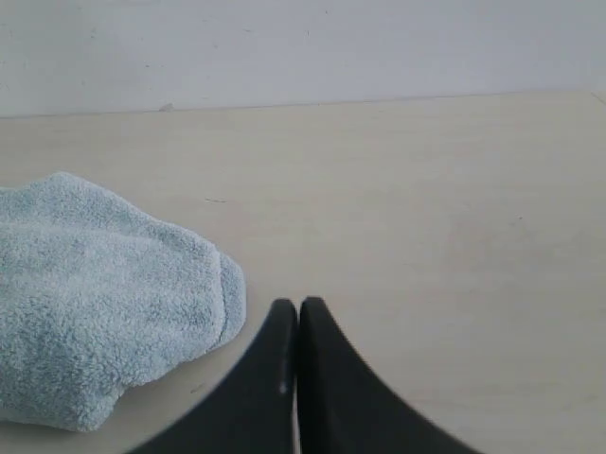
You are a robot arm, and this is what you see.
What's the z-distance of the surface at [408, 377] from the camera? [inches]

11.6 in

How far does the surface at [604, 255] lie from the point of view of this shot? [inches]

14.7 in

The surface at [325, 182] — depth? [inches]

19.1 in

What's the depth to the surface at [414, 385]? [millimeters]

290 mm

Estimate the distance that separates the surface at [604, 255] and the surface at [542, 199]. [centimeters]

8.3 cm

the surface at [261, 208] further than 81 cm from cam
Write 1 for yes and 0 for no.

0

